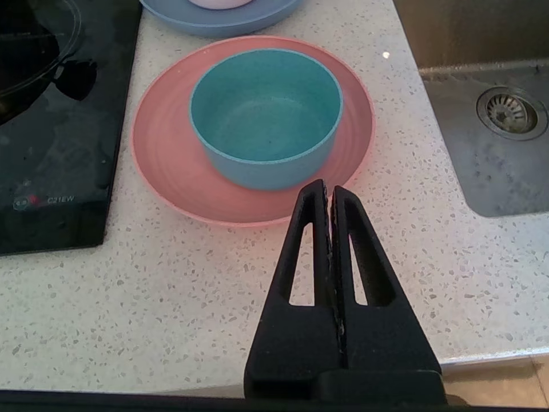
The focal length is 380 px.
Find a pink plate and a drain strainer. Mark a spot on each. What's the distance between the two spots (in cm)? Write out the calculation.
Pink plate: at (179, 173), depth ≈ 28.1 cm
Drain strainer: at (512, 113), depth ≈ 60.1 cm
Gap in the image plane ≈ 45.9 cm
Depth gap = 60.1 − 28.1 = 32.0 cm
Total distance = √(gap in the image plane² + depth gap²) = √(45.9² + 32.0²) = 56.0 cm
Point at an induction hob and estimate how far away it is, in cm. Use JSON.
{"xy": [27, 59], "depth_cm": 38.0}
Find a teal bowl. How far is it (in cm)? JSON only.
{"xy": [266, 105], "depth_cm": 30.8}
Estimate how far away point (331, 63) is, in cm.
31.8
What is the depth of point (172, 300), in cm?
27.0
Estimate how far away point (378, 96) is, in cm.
33.6
